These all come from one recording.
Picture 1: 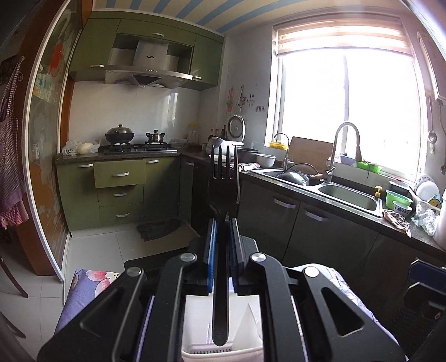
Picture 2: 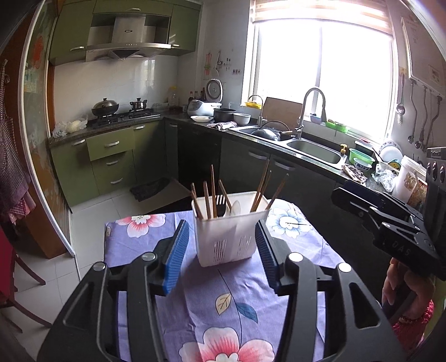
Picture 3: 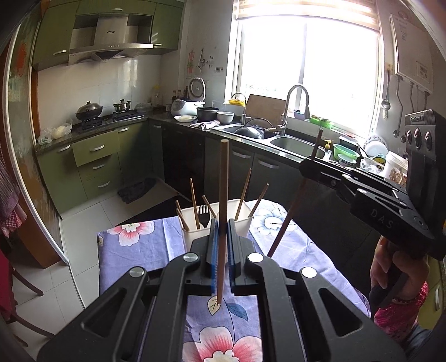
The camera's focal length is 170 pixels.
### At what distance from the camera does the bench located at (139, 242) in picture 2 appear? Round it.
0.4 m

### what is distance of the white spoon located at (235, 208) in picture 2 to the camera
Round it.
0.3 m

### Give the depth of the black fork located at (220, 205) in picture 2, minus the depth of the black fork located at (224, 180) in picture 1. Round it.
0.2 m

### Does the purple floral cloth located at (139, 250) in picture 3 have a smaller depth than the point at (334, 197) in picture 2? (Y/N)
N

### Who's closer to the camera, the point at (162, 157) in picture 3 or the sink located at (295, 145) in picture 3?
the sink located at (295, 145) in picture 3

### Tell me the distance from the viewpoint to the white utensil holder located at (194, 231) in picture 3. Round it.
0.3 m

